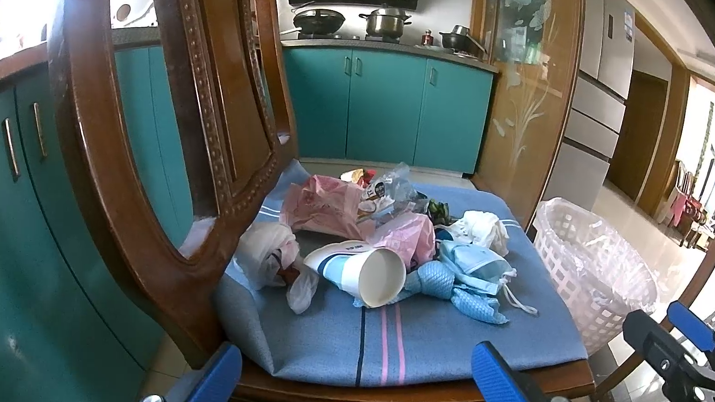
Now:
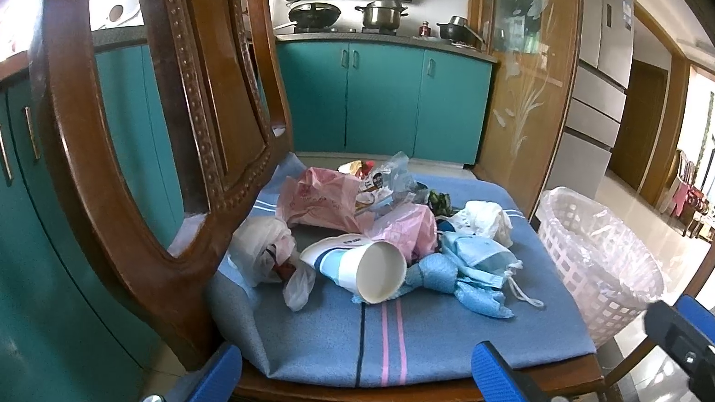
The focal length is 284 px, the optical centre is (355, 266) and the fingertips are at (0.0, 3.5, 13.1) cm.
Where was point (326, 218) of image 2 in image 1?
[330, 225]
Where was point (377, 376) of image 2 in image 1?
[377, 376]
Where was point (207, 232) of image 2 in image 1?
[215, 236]
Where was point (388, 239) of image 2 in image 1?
[388, 246]
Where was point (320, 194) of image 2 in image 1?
[323, 201]
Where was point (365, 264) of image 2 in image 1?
[367, 270]
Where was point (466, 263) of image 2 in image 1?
[463, 271]
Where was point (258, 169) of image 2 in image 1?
[264, 175]
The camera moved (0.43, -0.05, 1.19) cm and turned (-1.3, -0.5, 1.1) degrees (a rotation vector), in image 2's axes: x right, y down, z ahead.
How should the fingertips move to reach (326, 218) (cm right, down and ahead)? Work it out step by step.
In image 1: (330, 225)
Lens distortion: small
Without the rotation = (330, 225) rotated by (1.3, 0.5, -1.1) degrees = (332, 219)
Disparity in x = 332 - 326 = 6 px, too small to triangulate
Depth by eye: about 33.5 cm
Right of the camera = (x - centre x) * depth / focal length = (326 - 355) * 33.5 / 284 = -3.4 cm
Down from the camera = (y - centre y) * depth / focal length = (218 - 266) * 33.5 / 284 = -5.7 cm
From the fingertips = (right, down, depth) - fingertips = (-3.4, -5.7, 33.5) - (0.0, 3.5, 13.1) = (-3.4, -9.2, 20.4) cm
Would closing now pinch that exact spot? no
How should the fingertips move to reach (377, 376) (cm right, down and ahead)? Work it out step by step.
In image 1: (377, 376)
Lens distortion: small
Without the rotation = (377, 376) rotated by (1.3, 0.5, -1.1) degrees = (381, 368)
Disparity in y = 368 - 376 = -8 px, too small to triangulate
Depth by eye: about 20.4 cm
Right of the camera: about 1.7 cm
Down from the camera: about 8.4 cm
From the fingertips = (right, down, depth) - fingertips = (1.7, 8.4, 20.4) - (0.0, 3.5, 13.1) = (1.7, 4.9, 7.3) cm
Would closing now pinch that exact spot? no
